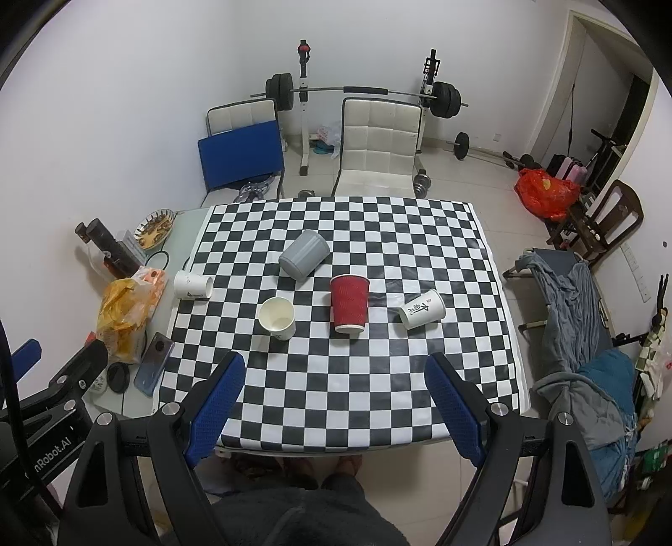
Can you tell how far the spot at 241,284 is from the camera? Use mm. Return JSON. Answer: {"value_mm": 640}
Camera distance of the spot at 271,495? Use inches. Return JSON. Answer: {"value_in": 12.2}
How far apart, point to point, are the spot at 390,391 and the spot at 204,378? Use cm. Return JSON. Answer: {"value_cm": 41.5}
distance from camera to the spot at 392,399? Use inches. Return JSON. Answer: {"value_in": 19.7}
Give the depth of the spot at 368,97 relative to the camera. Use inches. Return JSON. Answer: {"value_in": 67.4}
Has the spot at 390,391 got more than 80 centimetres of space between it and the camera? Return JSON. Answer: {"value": false}
